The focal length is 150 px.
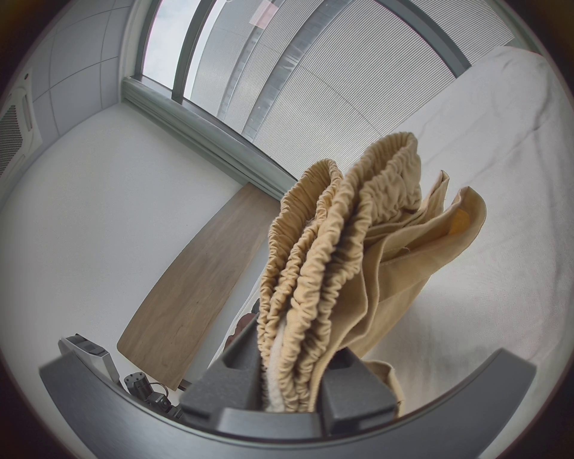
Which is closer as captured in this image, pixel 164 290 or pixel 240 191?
pixel 164 290

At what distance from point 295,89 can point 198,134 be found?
839mm

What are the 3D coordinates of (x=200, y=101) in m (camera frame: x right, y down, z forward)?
(-0.782, -1.164, 1.042)

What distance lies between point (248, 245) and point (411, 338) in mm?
1003

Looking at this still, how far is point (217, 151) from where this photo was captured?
3.687 feet

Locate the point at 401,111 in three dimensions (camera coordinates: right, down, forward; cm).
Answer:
(67.7, -69.3, 63.0)

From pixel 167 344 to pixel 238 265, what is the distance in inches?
24.43

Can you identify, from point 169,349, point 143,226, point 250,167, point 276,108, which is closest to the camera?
point 169,349

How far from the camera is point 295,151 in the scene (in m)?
1.099

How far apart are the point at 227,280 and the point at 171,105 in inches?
60.05

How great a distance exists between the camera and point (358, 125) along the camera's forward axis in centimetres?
80.4

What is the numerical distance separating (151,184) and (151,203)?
6.82 inches

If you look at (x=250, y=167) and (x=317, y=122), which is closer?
(x=317, y=122)

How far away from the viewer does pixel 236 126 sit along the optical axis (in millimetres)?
1124

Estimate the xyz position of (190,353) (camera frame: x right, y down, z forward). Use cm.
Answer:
(-50.5, 65.4, 60.0)

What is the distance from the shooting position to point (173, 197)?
987 mm

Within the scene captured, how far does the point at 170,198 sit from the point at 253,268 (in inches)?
31.63

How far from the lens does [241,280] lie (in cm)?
92.3

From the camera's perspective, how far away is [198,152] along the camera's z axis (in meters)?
1.217

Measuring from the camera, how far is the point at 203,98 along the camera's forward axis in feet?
3.326

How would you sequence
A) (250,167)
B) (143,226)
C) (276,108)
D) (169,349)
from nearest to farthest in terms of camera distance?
(169,349) → (143,226) → (276,108) → (250,167)

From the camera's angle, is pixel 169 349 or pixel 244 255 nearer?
pixel 169 349

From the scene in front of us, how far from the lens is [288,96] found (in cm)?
83.6
